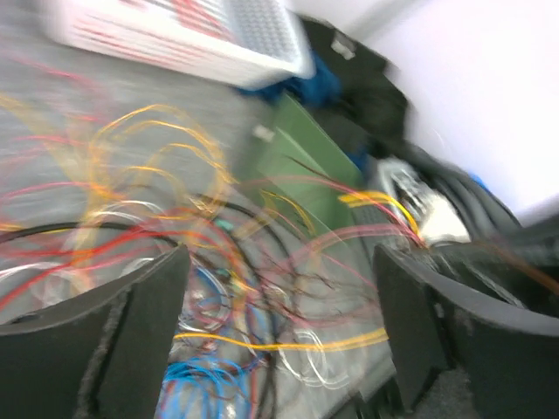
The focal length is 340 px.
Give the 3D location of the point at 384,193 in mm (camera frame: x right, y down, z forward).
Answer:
(179, -31, 610)

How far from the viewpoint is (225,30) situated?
1.876 feet

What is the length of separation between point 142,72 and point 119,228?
0.715ft

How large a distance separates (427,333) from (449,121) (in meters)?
0.782

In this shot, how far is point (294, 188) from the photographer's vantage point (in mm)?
583

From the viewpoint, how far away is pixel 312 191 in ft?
2.019

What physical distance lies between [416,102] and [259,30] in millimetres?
438

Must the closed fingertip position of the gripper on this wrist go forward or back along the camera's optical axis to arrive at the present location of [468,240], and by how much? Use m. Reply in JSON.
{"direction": "forward", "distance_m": 0.067}

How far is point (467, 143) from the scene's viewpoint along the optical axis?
744 mm

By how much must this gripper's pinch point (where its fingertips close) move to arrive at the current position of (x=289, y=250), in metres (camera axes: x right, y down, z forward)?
(0.009, 0.041, 0.372)

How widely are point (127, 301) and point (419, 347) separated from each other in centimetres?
8.4

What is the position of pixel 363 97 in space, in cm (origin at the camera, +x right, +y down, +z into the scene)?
(16.7, -23.8, 71.7)

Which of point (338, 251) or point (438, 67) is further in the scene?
point (438, 67)

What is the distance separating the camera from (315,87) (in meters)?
0.616

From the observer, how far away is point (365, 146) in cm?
71.0

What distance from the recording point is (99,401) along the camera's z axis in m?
0.077

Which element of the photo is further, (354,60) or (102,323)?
(354,60)

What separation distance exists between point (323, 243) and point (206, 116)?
10.22 inches

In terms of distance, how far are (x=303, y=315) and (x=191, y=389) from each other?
0.198 meters

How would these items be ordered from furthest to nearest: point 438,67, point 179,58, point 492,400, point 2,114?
point 438,67 → point 179,58 → point 2,114 → point 492,400

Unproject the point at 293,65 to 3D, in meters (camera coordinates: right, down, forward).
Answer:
(0.012, -0.208, 0.489)

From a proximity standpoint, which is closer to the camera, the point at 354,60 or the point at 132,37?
the point at 132,37

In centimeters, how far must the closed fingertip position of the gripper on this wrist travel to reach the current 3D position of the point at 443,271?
12.3

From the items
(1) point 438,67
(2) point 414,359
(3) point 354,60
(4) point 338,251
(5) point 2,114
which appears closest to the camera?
(2) point 414,359

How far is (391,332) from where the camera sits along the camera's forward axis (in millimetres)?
125

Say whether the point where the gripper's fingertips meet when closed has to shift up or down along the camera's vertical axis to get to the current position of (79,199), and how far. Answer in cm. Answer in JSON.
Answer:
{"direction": "up", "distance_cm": 3.0}

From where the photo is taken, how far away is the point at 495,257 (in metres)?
0.205
